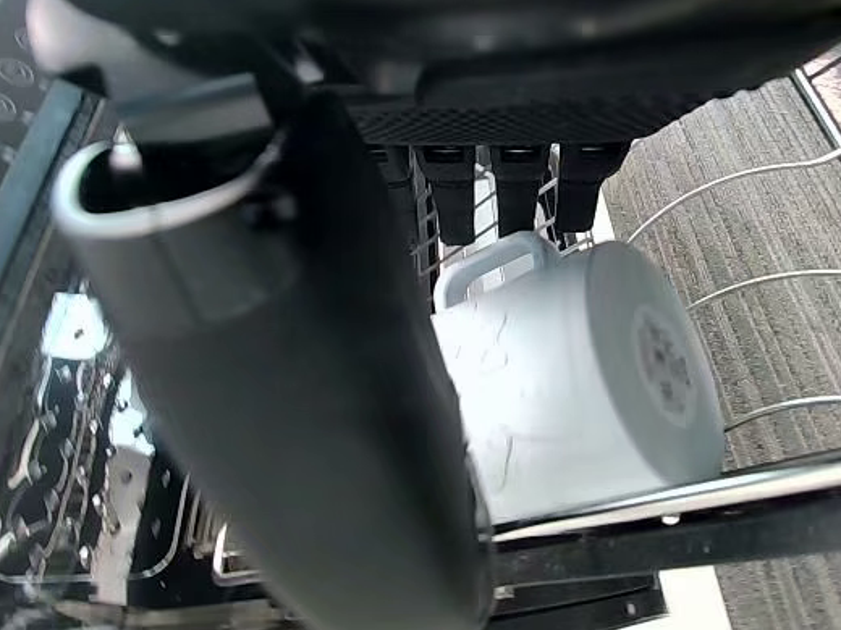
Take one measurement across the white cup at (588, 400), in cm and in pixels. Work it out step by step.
Real span ≈ 6.3 cm
Edge pixels: (540, 237), (618, 499)
Span in the image = √((618 - 540)² + (499 - 237)²) = 273 px
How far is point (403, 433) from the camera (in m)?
0.056
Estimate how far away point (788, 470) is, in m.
0.088
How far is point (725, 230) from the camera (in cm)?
66.3
